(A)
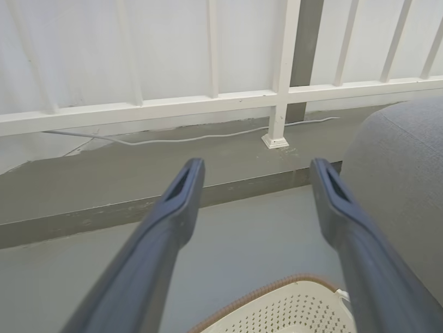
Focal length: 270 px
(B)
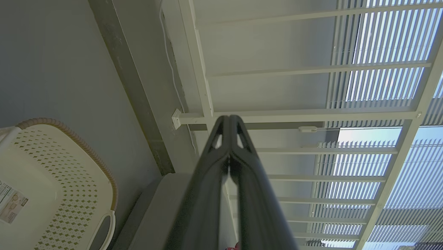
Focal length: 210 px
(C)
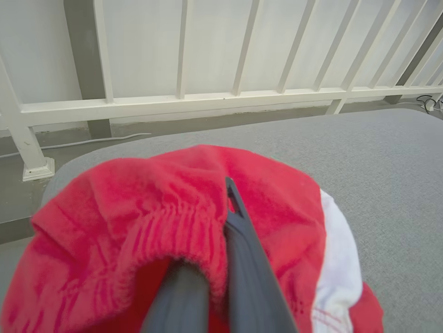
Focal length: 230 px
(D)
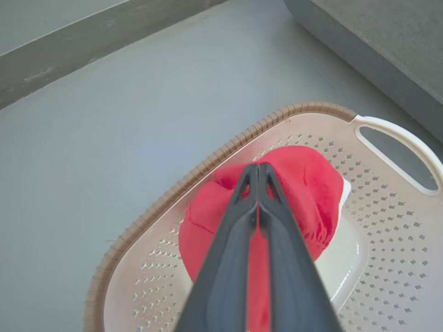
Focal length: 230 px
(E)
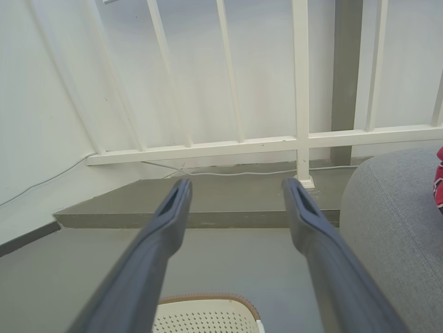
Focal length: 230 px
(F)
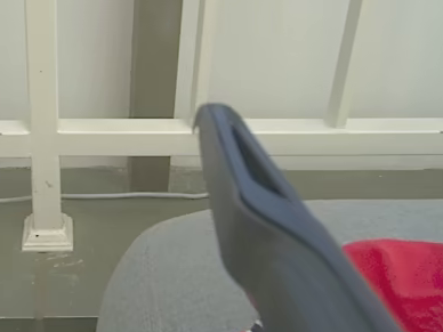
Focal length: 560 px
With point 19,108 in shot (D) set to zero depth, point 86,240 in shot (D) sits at -8.3 cm.
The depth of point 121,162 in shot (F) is 102.6 cm.
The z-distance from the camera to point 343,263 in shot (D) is 27.5 cm.
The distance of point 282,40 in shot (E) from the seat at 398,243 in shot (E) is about 79.3 cm.
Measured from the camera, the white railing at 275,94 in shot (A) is 75.8 cm away.
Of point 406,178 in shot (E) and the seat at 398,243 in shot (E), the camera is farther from point 406,178 in shot (E).
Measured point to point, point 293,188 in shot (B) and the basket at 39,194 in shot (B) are 117.7 cm apart.
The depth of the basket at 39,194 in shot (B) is 44.5 cm.
